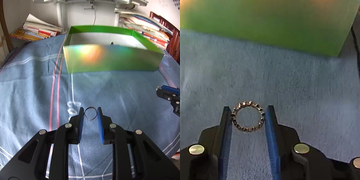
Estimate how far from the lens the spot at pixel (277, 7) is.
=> Approximately 145 millimetres
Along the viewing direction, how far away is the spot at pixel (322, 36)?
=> Approximately 163 millimetres
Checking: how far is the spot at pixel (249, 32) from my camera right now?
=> Approximately 179 millimetres
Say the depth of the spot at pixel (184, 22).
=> Approximately 183 millimetres
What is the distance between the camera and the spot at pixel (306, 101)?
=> Approximately 162 millimetres
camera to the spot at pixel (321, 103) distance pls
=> Approximately 162 millimetres
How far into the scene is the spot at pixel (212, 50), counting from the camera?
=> Approximately 183 millimetres
